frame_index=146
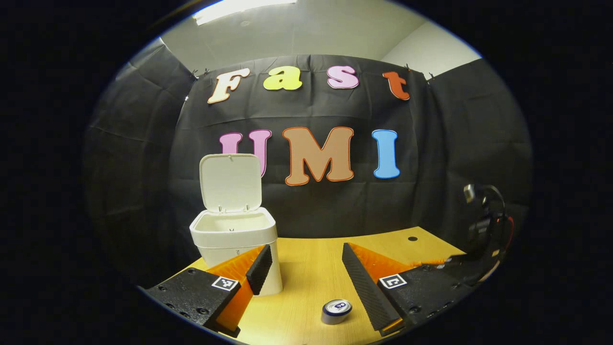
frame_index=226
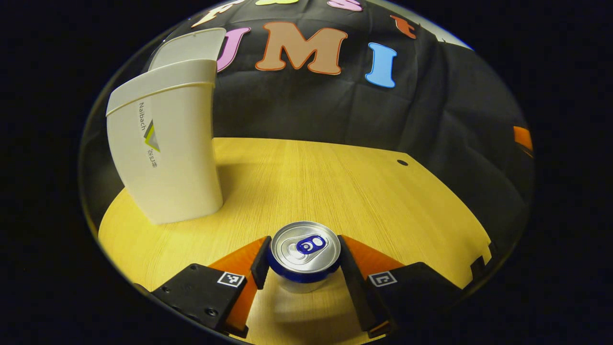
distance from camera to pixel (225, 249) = 18.2 centimetres
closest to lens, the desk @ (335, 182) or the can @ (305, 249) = The can
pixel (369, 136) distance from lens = 61.8 centimetres
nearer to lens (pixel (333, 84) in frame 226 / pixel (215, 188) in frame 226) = Pixel (215, 188) in frame 226
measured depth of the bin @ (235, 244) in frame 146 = 24.4 centimetres
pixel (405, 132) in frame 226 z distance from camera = 56.7 centimetres
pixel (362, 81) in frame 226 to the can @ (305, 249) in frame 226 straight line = 64.0 centimetres
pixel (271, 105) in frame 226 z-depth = 51.8 centimetres
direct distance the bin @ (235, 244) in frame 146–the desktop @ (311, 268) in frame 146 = 35.2 centimetres
